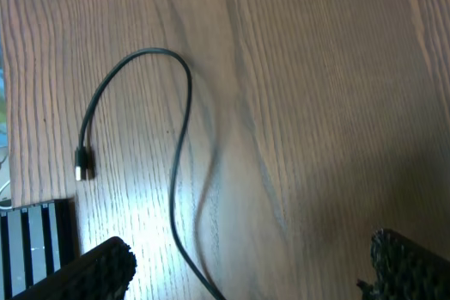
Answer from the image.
the small plug at (84,164) left-right relation to gripper ... left
